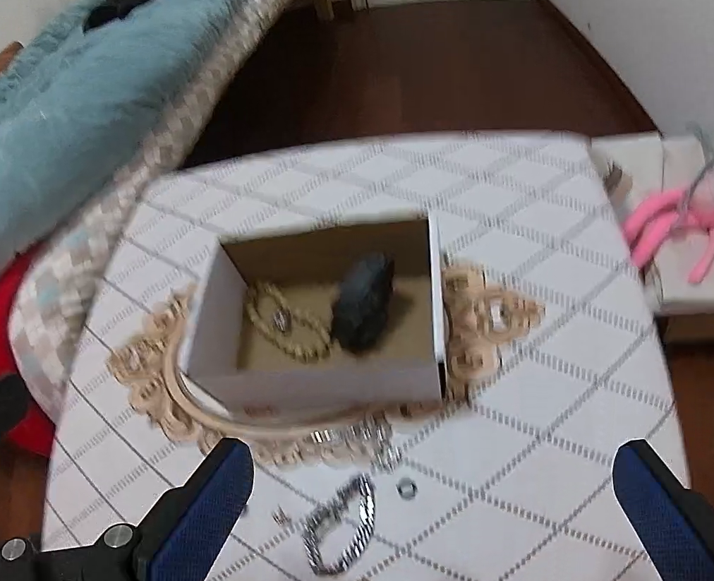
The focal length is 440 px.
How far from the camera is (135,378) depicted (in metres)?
0.379

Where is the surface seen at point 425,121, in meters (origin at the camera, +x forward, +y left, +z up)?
(1.255, -0.193, 0.521)

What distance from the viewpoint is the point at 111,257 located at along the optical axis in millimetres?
528

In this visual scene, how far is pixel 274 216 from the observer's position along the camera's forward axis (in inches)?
18.01

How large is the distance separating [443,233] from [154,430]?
0.320 metres

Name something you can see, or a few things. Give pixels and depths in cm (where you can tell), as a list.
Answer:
- pale blue duvet (61,120)
- dark wooden floor (435,72): 143.0 cm
- patterned table (506,558): 23.4 cm
- cardboard box (322,382): 28.3 cm
- pink plush toy (710,198): 59.0 cm
- silver chain (339,527)

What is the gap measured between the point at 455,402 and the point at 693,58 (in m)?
1.035

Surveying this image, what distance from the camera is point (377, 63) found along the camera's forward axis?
1.542 m

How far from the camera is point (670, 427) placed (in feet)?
0.822

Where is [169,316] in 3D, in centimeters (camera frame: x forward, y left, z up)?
(41.2, 19.1, -2.3)

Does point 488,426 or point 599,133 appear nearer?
point 488,426

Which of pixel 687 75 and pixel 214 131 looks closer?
pixel 687 75

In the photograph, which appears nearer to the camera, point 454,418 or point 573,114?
point 454,418

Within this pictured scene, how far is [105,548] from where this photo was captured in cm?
6.3

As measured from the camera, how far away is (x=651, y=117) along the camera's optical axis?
98.5 cm

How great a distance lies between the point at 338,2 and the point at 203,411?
90.31 inches

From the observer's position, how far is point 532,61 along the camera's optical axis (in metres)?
1.407

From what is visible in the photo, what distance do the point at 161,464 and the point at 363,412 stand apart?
0.602ft
